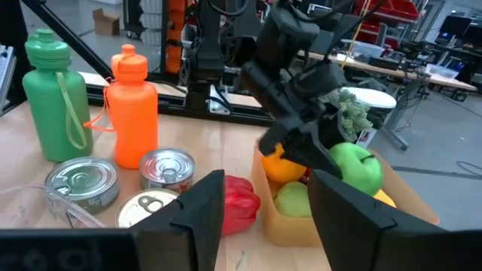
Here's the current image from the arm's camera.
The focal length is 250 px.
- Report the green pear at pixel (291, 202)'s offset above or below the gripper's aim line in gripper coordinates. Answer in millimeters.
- The gripper should go 139 mm down.
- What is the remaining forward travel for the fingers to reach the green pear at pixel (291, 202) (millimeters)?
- 178 mm from the fingertips.
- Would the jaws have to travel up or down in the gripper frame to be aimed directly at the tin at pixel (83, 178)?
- Move the gripper down.
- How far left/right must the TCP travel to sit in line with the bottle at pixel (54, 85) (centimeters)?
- 26.3 cm to the left, roughly.
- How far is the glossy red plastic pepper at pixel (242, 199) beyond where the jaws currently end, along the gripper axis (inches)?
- Close to 6.8 in.
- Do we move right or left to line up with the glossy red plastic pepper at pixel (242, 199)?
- Confirmed: left.
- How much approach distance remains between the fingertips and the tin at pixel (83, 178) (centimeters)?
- Still 19.5 cm.
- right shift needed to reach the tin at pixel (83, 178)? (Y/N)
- N
